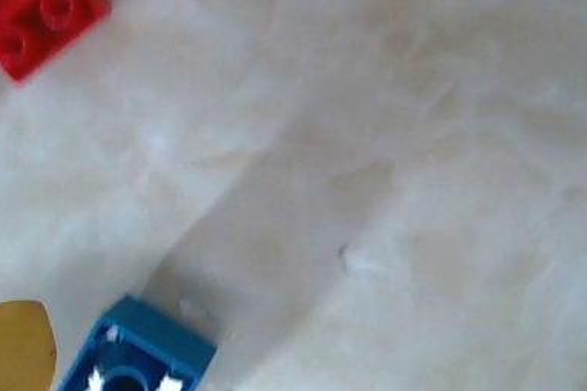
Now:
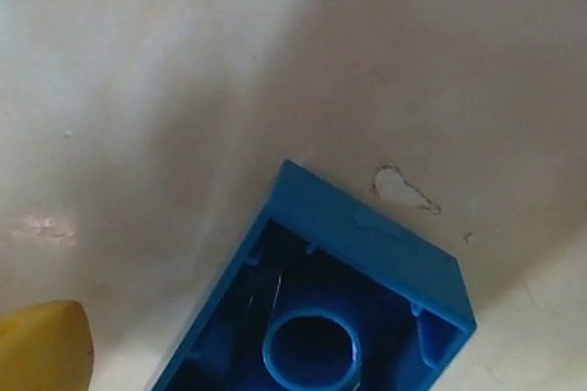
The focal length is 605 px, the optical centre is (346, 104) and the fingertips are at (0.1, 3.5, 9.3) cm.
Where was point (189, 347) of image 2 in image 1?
[62, 389]
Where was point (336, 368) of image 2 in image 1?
out of view
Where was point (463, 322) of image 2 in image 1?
[198, 373]
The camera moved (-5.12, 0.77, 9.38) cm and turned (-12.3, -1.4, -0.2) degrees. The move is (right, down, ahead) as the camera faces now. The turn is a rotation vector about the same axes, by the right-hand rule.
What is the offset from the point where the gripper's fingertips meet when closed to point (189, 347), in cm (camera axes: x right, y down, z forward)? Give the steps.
In image 1: (62, 389)
Lens distortion: small
Without the rotation = (62, 389) rotated by (12.3, 1.4, 0.2) degrees = (99, 240)
Parallax in y = 240 − 347 = -107 px
Pixels from centre = 240 − 104 = 136 px
Depth = (focal length × move down − pixels from centre × move ahead) / parallax = (605 × 0.77 − 136 × 9.38) / (-107) = (465.85 − 1275.68) / (-107) = -809.83 / (-107) = 7.6 cm
Right of the camera = (x − centre x) × depth / focal length = (189 − 346) × 7.6 / 605 = -2.0 cm
Down from the camera = (y − centre y) × depth / focal length = (347 − 104) × 7.6 / 605 = 3.1 cm
Offset = (right, down, depth) − fingertips = (-2.0, 3.1, 7.6) − (0.1, 3.5, 9.3) = (-2.1, -0.4, -1.7) cm
Between the fingers? maybe
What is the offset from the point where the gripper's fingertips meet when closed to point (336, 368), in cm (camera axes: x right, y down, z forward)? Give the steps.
In image 1: out of view, so can't triangulate
Depth by eye ≈ 8.4 cm
Right of the camera = (x − centre x) × depth / focal length = (336 − 346) × 8.4 / 605 = -0.1 cm
Down from the camera = (y − centre y) × depth / focal length = (368 − 104) × 8.4 / 605 = 3.7 cm
Offset = (right, down, depth) − fingertips = (-0.1, 3.7, 8.4) − (0.1, 3.5, 9.3) = (-0.2, 0.2, -0.9) cm
Between the fingers? yes
